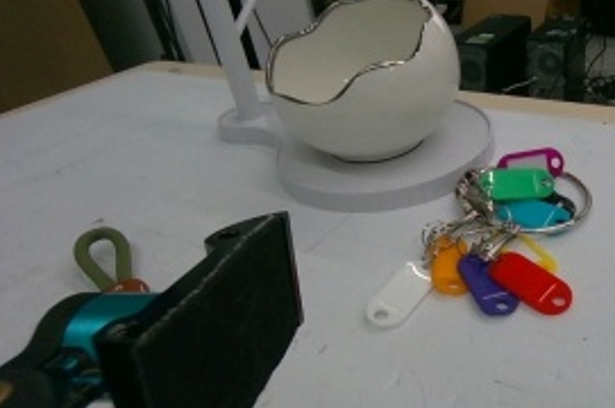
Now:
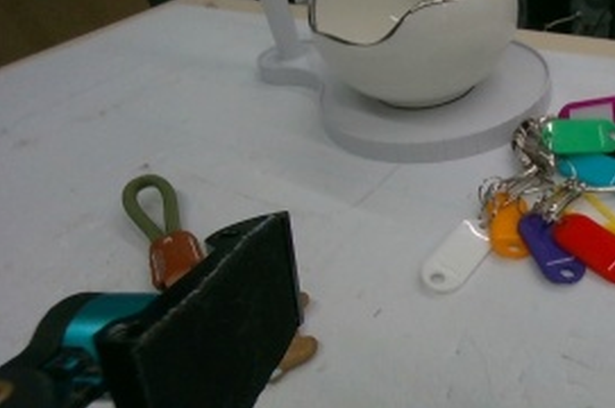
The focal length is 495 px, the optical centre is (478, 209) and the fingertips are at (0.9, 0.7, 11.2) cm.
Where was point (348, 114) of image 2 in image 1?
[303, 168]
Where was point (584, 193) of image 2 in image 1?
[519, 234]
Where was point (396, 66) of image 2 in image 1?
[347, 124]
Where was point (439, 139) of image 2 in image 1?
[387, 189]
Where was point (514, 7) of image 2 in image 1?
[456, 71]
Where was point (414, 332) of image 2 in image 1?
[357, 365]
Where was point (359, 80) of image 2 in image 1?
[313, 137]
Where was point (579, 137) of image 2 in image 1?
[516, 184]
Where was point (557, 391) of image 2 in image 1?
out of view
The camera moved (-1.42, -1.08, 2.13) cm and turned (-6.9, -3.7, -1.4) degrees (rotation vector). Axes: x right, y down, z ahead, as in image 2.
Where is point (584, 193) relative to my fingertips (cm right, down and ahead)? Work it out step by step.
In image 1: (519, 234)
Lens distortion: small
Corrected for the turn = (519, 234) rotated by (6.9, 3.7, 1.4) degrees = (552, 176)
Disparity in x = 552 - 584 = -32 px
Pixels from centre = 552 - 478 = 74 px
Depth = (focal length * move right - pixels from centre * move ahead) / disparity = (495 * (-1.42) - 74 * 2.13) / (-32) = (-702.9 - 157.62) / (-32) = -860.52 / (-32) = 26.9 cm
Right of the camera = (x - centre x) * depth / focal length = (584 - 478) * 26.9 / 495 = 5.8 cm
Down from the camera = (y - centre y) * depth / focal length = (193 - 209) * 26.9 / 495 = -0.9 cm
From the fingertips = (right, down, depth) - fingertips = (5.8, -0.9, 26.9) - (0.9, 0.7, 11.2) = (4.9, -1.6, 15.7) cm
Is that point where the fingertips would close? no
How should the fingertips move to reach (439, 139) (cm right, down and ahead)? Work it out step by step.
In image 1: (387, 189)
Lens distortion: small
Corrected for the turn = (387, 189) rotated by (6.9, 3.7, 1.4) degrees = (420, 127)
Disparity in x = 420 - 439 = -19 px
Pixels from centre = 420 - 478 = -58 px
Depth = (focal length * move right - pixels from centre * move ahead) / disparity = (495 * (-1.42) - (-58) * 2.13) / (-19) = (-702.9 - (-123.54)) / (-19) = -579.36 / (-19) = 30.5 cm
Right of the camera = (x - centre x) * depth / focal length = (439 - 478) * 30.5 / 495 = -2.4 cm
Down from the camera = (y - centre y) * depth / focal length = (139 - 209) * 30.5 / 495 = -4.3 cm
From the fingertips = (right, down, depth) - fingertips = (-2.4, -4.3, 30.5) - (0.9, 0.7, 11.2) = (-3.3, -5.0, 19.3) cm
Is that point where the fingertips would close? no
